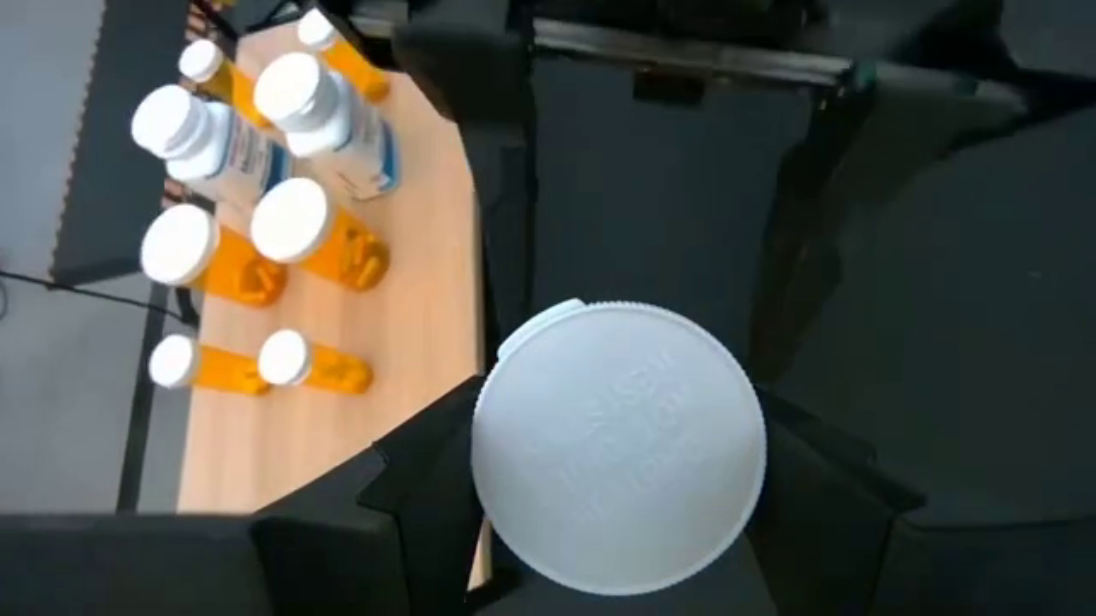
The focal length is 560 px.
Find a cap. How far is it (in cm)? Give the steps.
Pixel: (295, 211)
Edges: (260, 251), (322, 190)
Size in pixels = √((322 − 260)² + (251 − 190)²) = 87 px
True size ≈ 4.4 cm
Distance from the camera = focal length × true size ÷ size in pixels = 560 × 4.4 ÷ 87 = 28.3 cm
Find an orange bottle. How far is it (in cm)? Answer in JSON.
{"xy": [199, 255], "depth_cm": 29.0}
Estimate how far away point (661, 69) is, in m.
0.134
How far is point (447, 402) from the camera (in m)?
0.091
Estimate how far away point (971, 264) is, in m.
0.288
